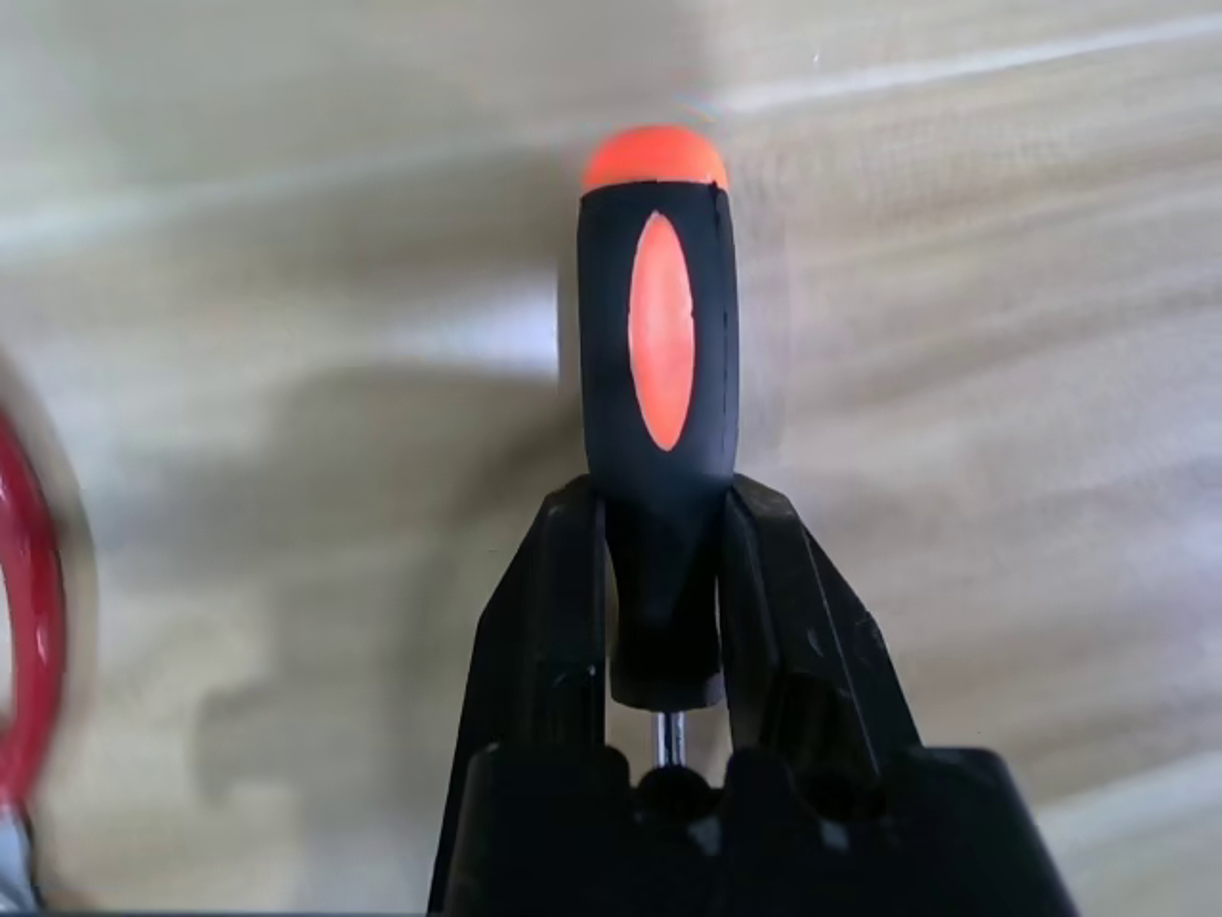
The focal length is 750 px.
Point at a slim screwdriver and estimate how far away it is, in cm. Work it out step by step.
Pixel: (657, 363)
Edges: (650, 126), (674, 712)
Size in the image = √((674 - 650)² + (712 - 126)²) = 586 px
Real size ≈ 8.5 cm
Depth = focal length · real size / size in the image = 750 · 8.5 / 586 = 10.9 cm
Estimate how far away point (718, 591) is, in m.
0.11
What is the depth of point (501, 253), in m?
0.12
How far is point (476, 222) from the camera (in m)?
0.12
